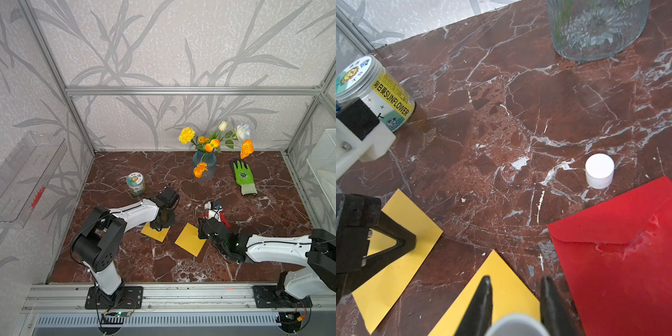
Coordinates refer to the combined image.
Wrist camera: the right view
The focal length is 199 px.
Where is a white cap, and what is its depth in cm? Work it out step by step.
Location: (599, 169)
Endpoints: (598, 189), (601, 153)
Apparent size = sqrt((601 - 598)^2 + (189 - 153)^2) = 36 px
Actual size: about 3.1 cm
Distance from the camera = focal length * actual size / apparent size = 199 * 3.1 / 36 = 17.1 cm
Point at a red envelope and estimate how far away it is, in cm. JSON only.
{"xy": [652, 268], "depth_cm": 14.5}
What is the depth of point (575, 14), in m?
0.23
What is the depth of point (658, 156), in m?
0.18
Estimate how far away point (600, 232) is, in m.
0.17
